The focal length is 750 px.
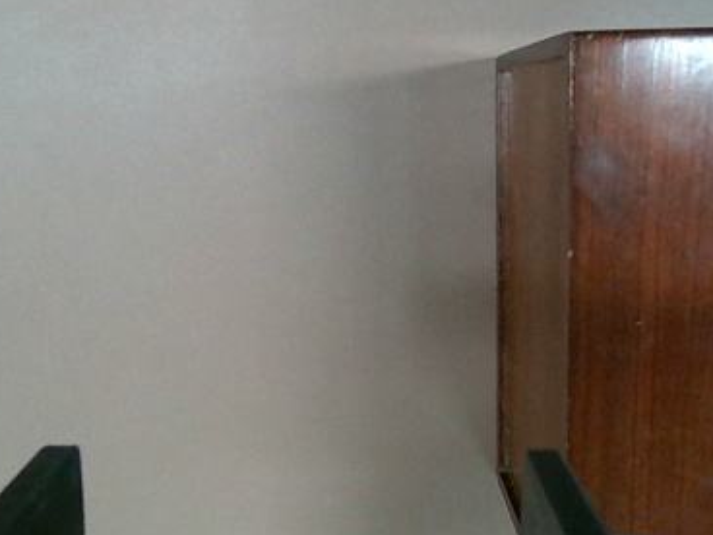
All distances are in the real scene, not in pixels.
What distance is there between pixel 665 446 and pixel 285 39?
38.7 centimetres

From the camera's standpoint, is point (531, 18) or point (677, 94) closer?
point (677, 94)

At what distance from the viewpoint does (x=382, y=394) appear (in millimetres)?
633

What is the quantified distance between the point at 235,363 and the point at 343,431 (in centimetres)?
10.7

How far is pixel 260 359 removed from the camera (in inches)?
24.75

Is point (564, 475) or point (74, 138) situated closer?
point (564, 475)

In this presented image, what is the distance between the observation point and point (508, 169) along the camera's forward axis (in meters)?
0.56

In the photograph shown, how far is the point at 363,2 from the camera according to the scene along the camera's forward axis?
0.57 meters

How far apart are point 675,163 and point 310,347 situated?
1.106 ft

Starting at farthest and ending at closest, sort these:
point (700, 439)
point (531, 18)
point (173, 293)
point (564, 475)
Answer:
1. point (173, 293)
2. point (531, 18)
3. point (700, 439)
4. point (564, 475)

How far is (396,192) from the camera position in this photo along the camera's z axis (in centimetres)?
59.8

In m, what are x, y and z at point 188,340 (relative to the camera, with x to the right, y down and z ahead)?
(-0.138, 0.059, 0.626)

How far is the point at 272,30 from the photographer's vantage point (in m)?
0.57

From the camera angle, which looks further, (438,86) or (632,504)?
(438,86)

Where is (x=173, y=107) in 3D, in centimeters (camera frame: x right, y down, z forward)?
(-14.5, -12.7, 58.6)

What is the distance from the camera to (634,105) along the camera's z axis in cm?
37.7

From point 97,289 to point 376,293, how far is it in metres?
0.23

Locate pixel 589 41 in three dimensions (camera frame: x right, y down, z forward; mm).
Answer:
(117, -114, 370)

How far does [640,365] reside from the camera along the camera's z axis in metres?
0.41

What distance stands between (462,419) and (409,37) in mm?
314

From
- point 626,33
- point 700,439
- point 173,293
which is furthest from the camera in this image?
point 173,293

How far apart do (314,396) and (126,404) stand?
0.519ft

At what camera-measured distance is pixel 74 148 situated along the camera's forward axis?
1.946 feet
